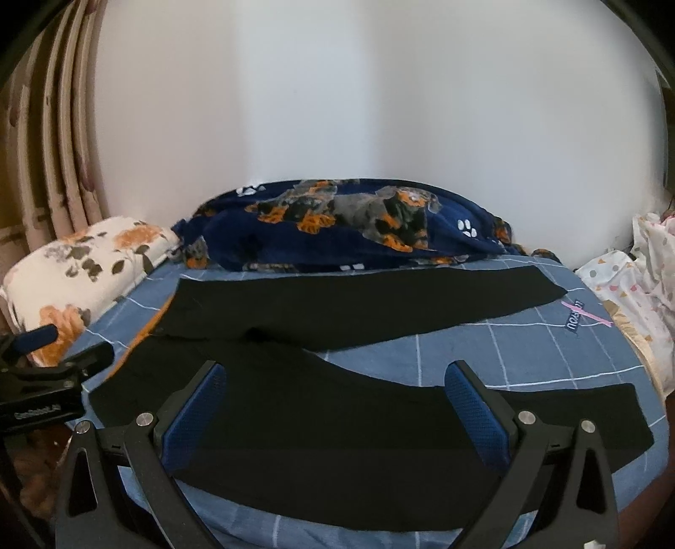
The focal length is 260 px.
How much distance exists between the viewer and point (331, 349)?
0.350m

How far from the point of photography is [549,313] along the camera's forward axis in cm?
36.0

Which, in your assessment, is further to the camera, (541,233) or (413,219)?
(541,233)

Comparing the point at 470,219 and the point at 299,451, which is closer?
the point at 299,451

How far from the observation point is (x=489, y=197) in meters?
0.583

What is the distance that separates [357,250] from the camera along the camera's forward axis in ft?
1.674

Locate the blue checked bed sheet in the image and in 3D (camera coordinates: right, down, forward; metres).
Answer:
(527,350), at (0.285, 0.094, 0.303)

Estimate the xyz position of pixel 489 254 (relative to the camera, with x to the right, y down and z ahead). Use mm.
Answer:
(372, -79, 548)

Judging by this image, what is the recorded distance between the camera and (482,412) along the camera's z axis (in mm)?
73

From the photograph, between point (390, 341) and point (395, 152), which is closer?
point (390, 341)

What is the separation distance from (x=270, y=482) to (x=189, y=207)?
0.809 m

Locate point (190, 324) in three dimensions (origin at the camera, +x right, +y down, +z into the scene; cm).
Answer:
(-24.3, 6.3, 38.4)

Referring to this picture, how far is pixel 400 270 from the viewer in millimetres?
498

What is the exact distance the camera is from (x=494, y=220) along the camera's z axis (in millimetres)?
590

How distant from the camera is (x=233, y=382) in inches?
11.26

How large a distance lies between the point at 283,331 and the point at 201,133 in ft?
2.130

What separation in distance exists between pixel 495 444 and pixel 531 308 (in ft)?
1.456

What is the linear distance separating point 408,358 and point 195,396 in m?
0.293
